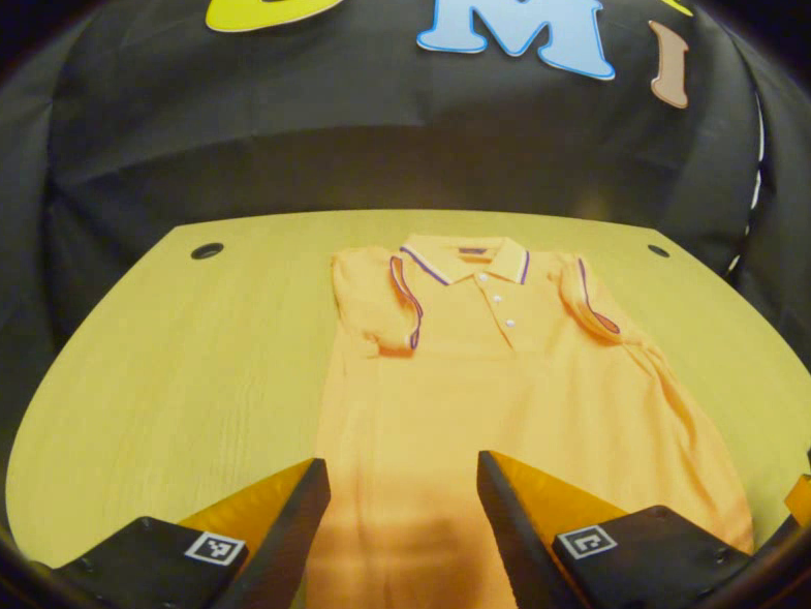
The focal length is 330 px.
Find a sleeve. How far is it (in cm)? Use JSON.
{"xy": [379, 306], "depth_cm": 33.1}
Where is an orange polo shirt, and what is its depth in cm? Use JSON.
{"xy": [494, 358], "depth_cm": 28.6}
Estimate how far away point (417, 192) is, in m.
0.571
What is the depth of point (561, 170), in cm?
54.2
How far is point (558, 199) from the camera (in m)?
0.589
